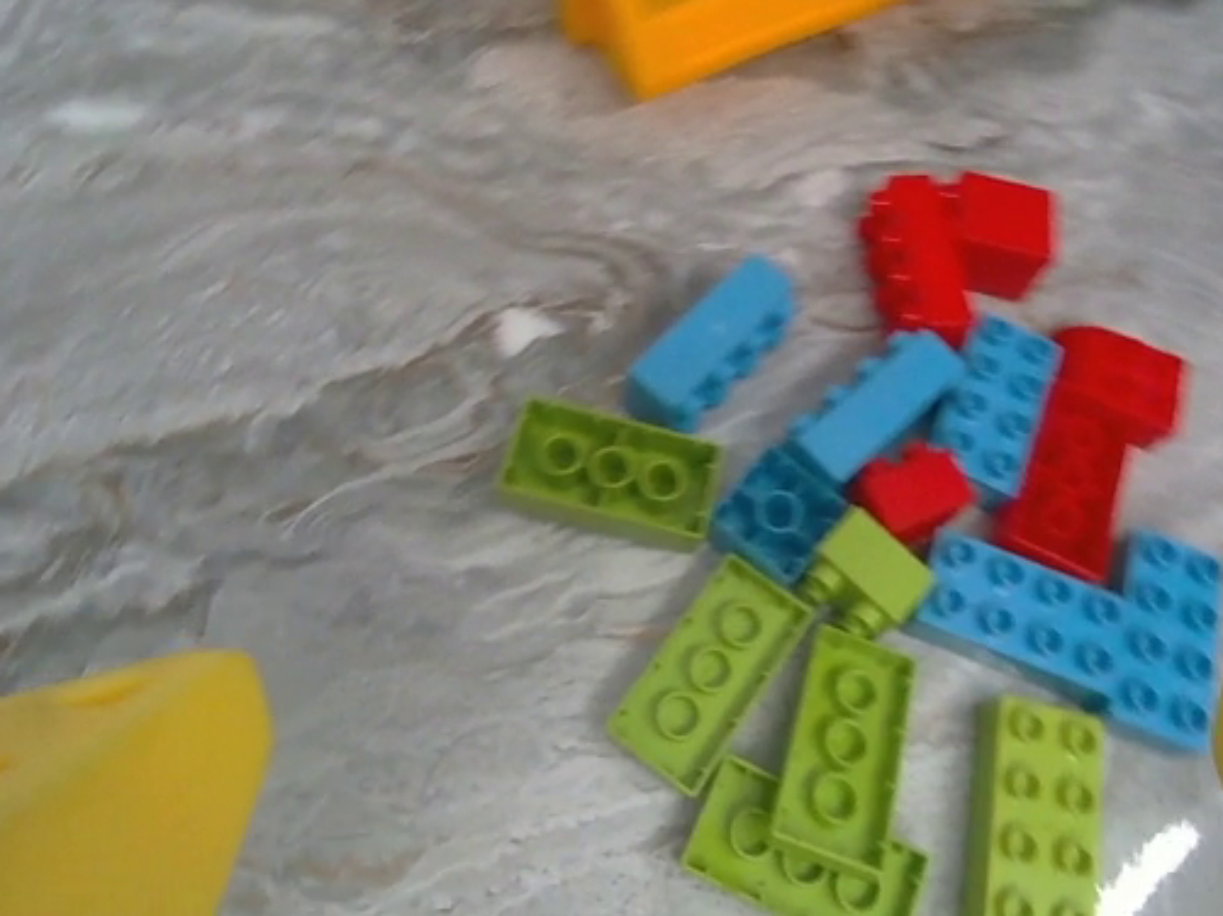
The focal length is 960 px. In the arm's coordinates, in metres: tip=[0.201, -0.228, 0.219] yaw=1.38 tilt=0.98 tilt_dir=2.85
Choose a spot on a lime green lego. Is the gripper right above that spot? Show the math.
Lime green lego: at (678, 717)
Going straight down, the gripper lands at: (626, 833)
Offset right in the image ≈ 0.013 m
Offset up in the image ≈ 0.031 m
Image right, in the arm's axes = (cos(yaw), sin(yaw)) = (cos(1.38), sin(1.38)) = (0.190, 0.982)
Image up, in the arm's axes = (-sin(yaw), cos(yaw)) = (-0.982, 0.190)
Move = offset right * image right + offset up * image up = 0.013 * (0.190, 0.982) + 0.031 * (-0.982, 0.190) = (-0.028, 0.019) m
Target = tip + move = (0.201, -0.228) + (-0.028, 0.019) = (0.173, -0.209) m
Length of the move = sqrt((-0.028)^2 + 0.019^2) = 0.034 m
Lined up (within 0.02 m)? 0.034 >= 0.02, so no
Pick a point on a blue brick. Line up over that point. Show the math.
Blue brick: at (717, 344)
Going straight down, the gripper lands at: (626, 833)
Offset right in the image ≈ 0.019 m
Offset up in the image ≈ 0.140 m
Image right, in the arm's axes = (cos(yaw), sin(yaw)) = (cos(1.38), sin(1.38)) = (0.190, 0.982)
Image up, in the arm's axes = (-sin(yaw), cos(yaw)) = (-0.982, 0.190)
Move = offset right * image right + offset up * image up = 0.019 * (0.190, 0.982) + 0.140 * (-0.982, 0.190) = (-0.134, 0.045) m
Target = tip + move = (0.201, -0.228) + (-0.134, 0.045) = (0.067, -0.183) m
Length of the move = sqrt((-0.134)^2 + 0.045^2) = 0.141 m
Lined up before moving (within 0.02 m)? 0.141 >= 0.02, so no
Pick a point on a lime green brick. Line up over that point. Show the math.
Lime green brick: at (593, 468)
Going straight down, the gripper lands at: (626, 833)
Offset right in the image ≈ -0.017 m
Offset up in the image ≈ 0.100 m
Image right, in the arm's axes = (cos(yaw), sin(yaw)) = (cos(1.38), sin(1.38)) = (0.190, 0.982)
Image up, in the arm's axes = (-sin(yaw), cos(yaw)) = (-0.982, 0.190)
Move = offset right * image right + offset up * image up = -0.017 * (0.190, 0.982) + 0.100 * (-0.982, 0.190) = (-0.101, 0.002) m
Target = tip + move = (0.201, -0.228) + (-0.101, 0.002) = (0.100, -0.226) m
Length of the move = sqrt((-0.101)^2 + 0.002^2) = 0.101 m
Lined up before moving (within 0.02 m)? 0.101 >= 0.02, so no
